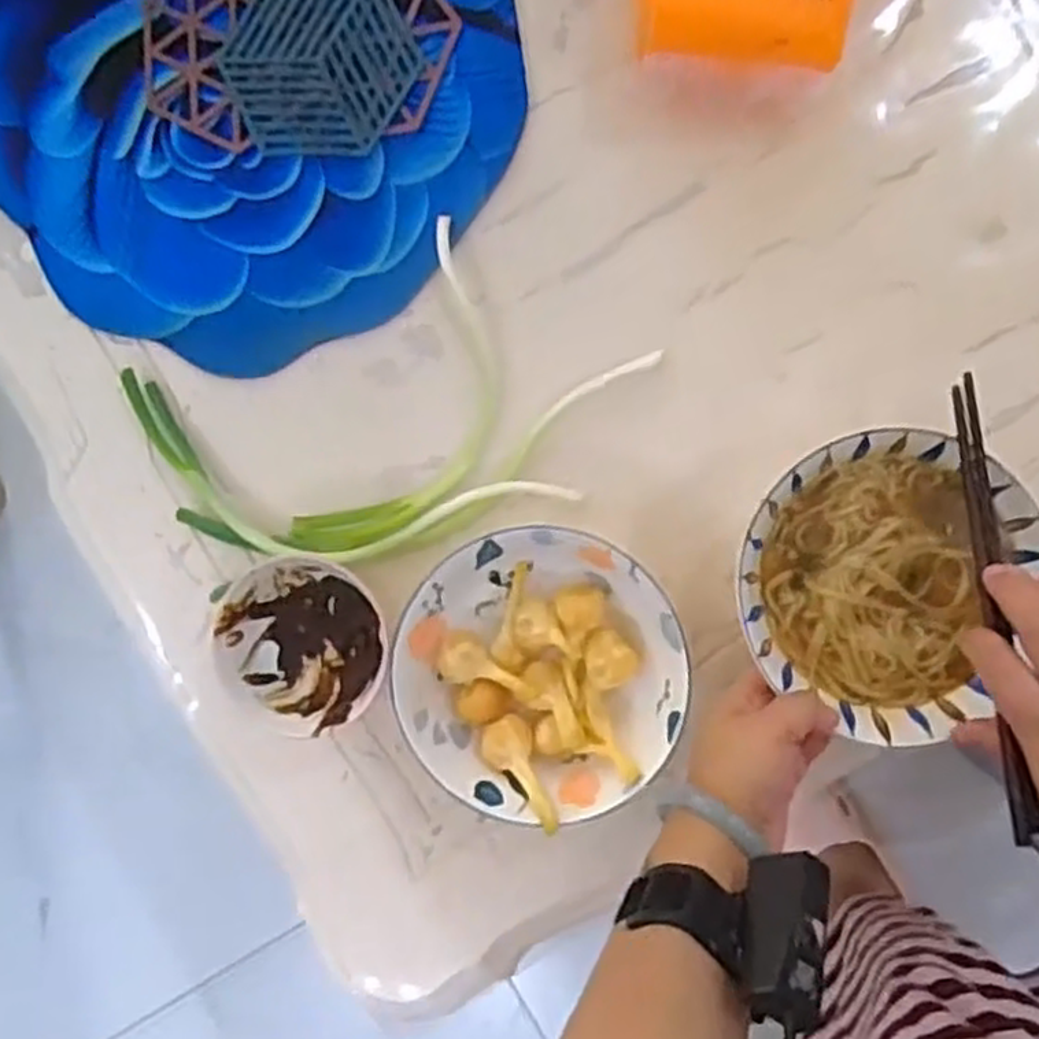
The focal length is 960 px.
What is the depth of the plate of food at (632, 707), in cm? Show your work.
Opposite edges: (542, 525), (542, 828)
Actual span: about 18.6 cm
Span in pixels = 828 - 525 = 303 px
Distance from the camera = focal length * actual span / span in pixels = 960 * 18.6 / 303 = 58.9 cm
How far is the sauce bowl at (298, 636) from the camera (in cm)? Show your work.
Opposite edges: (298, 557), (298, 737)
Actual span: about 11.5 cm
Span in pixels = 737 - 557 = 180 px
Distance from the camera = focal length * actual span / span in pixels = 960 * 11.5 / 180 = 61.3 cm
